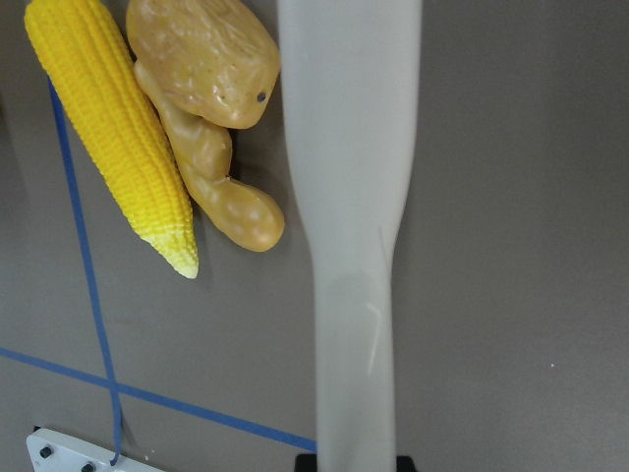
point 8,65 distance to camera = 34.0 cm
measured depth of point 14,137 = 36.1 cm
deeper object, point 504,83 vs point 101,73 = Point 101,73
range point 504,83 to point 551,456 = 20.6 cm
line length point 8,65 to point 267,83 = 24.2 cm
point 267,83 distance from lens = 22.7 cm
